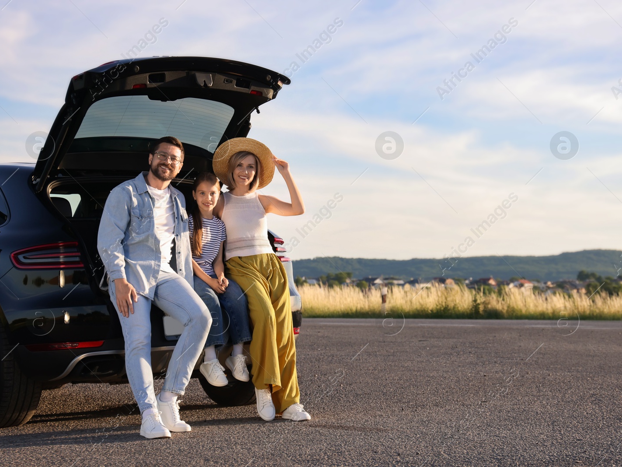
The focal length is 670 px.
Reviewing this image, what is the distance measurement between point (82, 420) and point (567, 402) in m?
4.03

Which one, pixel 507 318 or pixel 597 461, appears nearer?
pixel 597 461

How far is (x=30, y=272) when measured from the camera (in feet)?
14.1

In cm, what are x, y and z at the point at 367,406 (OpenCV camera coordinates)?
(47, 144, 558)

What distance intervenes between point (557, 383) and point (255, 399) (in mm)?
3228

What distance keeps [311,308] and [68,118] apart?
17527 mm

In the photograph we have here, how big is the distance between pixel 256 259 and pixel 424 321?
1295cm

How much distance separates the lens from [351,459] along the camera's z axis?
3718 millimetres

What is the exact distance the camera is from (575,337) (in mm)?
12565

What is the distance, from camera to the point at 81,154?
5.10m

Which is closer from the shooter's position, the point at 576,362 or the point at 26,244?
the point at 26,244

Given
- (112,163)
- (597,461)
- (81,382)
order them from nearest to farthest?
(597,461) < (81,382) < (112,163)

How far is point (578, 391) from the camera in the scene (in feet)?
21.2

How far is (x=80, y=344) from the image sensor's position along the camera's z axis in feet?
14.0

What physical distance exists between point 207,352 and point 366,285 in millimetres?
18451

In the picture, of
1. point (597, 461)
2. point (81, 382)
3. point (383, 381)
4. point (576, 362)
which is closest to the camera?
point (597, 461)

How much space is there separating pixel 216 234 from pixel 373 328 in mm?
9824

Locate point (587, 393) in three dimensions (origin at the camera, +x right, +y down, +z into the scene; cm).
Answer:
(260, 151, 631)

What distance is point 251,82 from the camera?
5237mm

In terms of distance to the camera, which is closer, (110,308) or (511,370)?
(110,308)

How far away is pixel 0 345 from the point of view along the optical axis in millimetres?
4287

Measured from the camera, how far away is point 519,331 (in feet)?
45.9

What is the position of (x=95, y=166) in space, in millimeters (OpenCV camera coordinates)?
(-1700, -528, 5244)
